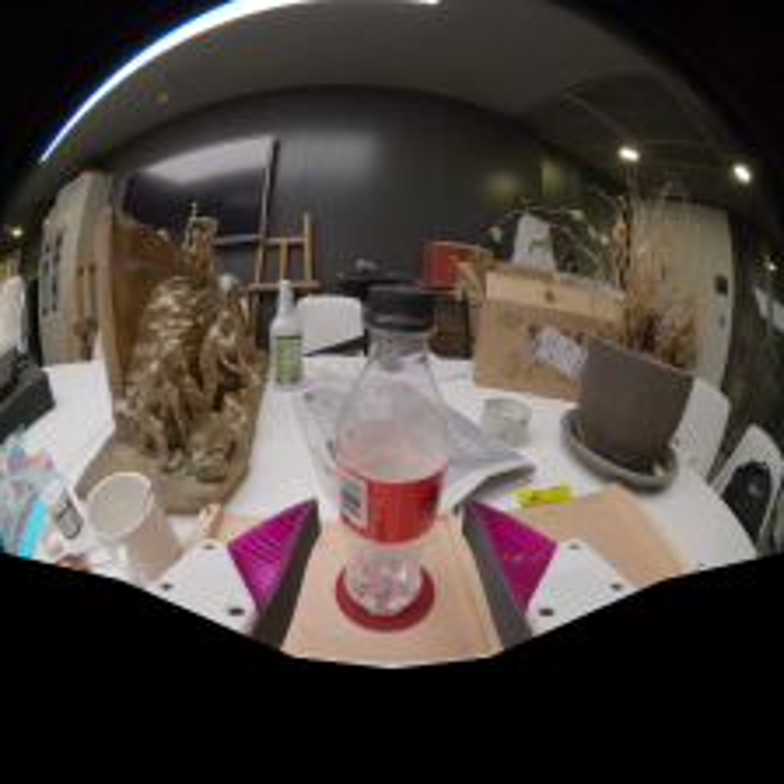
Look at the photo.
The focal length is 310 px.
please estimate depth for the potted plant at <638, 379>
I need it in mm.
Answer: Around 321 millimeters.
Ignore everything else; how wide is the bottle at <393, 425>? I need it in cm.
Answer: I'd put it at 5.3 centimeters.
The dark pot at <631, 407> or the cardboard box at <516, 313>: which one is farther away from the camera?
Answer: The cardboard box lies farther out.
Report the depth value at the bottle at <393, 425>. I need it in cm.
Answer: Its depth is about 13.7 centimeters.
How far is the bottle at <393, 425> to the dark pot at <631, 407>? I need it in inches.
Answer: Roughly 15.6 inches in a straight line.
